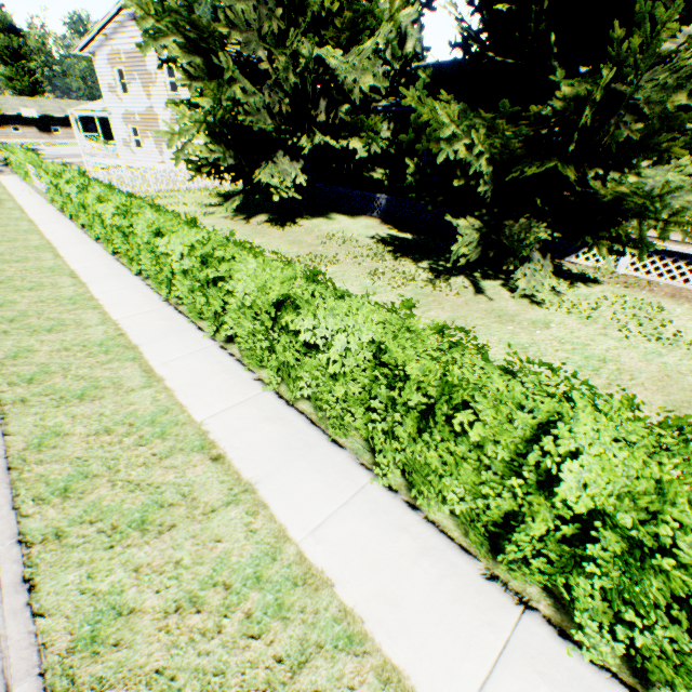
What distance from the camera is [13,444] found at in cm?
432

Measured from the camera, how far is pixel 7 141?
173ft

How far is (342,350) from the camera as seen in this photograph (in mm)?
3695

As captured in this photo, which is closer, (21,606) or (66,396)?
(21,606)

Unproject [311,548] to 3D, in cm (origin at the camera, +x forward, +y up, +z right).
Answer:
(336, -197, -33)

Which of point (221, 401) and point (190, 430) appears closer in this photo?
point (190, 430)

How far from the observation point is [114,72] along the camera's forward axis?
24953 millimetres

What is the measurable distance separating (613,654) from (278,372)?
4659mm

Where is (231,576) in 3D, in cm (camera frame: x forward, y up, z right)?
(312, -208, -103)

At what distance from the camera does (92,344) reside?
6.35m

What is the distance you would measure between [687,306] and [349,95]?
11.8 m

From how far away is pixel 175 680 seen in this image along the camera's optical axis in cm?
253

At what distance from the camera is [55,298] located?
7.93 m

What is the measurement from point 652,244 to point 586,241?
176 cm

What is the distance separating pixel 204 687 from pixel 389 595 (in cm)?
153

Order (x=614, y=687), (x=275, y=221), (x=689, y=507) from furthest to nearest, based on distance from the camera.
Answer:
(x=275, y=221), (x=614, y=687), (x=689, y=507)

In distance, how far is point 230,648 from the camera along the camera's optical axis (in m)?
2.69

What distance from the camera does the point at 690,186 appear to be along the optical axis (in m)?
7.03

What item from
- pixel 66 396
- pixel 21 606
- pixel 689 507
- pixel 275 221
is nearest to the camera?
pixel 689 507

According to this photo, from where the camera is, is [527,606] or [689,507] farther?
[527,606]

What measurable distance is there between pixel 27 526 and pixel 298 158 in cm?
1419

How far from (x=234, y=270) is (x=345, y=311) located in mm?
2254

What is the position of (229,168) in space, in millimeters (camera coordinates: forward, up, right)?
(14445, 7426, -4853)
